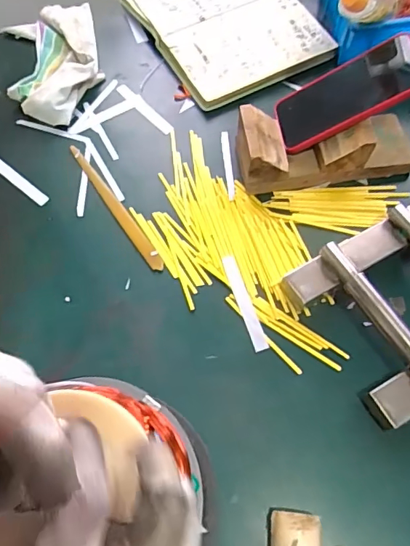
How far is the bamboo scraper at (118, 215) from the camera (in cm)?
59.0
